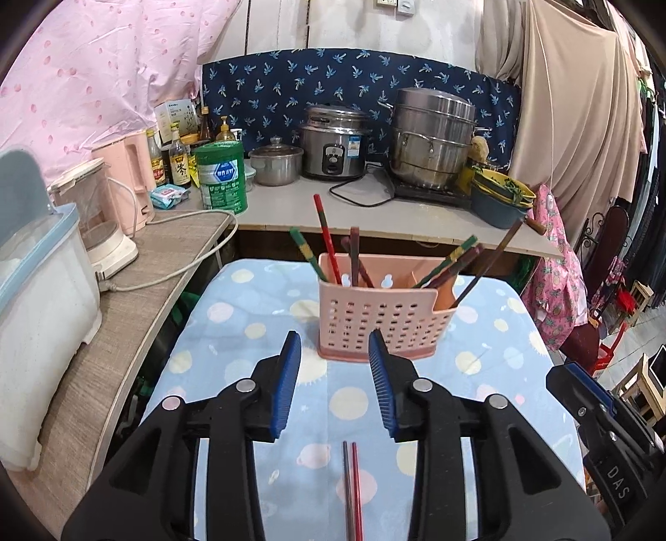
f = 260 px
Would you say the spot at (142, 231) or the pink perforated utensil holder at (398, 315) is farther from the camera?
The spot at (142, 231).
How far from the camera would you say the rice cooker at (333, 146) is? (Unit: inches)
The camera is 30.0in from the rice cooker at (333, 146).
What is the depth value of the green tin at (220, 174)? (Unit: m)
The camera is 0.538m from the green tin at (220, 174).
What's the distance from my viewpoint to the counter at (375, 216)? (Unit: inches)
I'd estimate 26.3in.
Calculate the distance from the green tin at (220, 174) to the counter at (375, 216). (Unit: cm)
Roughly 41.0cm.
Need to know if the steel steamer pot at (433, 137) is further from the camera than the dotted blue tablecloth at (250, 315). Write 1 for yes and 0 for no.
1
